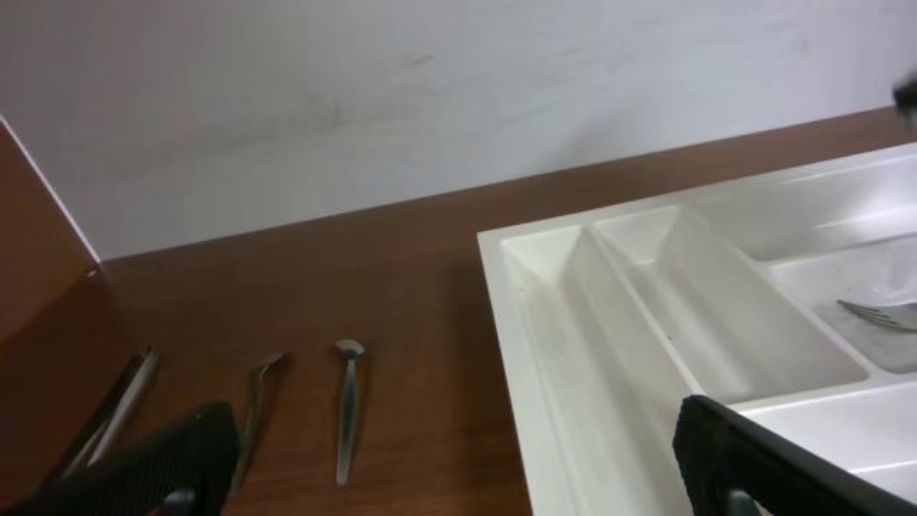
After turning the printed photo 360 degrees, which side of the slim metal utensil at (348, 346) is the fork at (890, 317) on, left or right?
Right
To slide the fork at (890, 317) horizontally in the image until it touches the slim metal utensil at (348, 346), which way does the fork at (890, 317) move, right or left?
Left
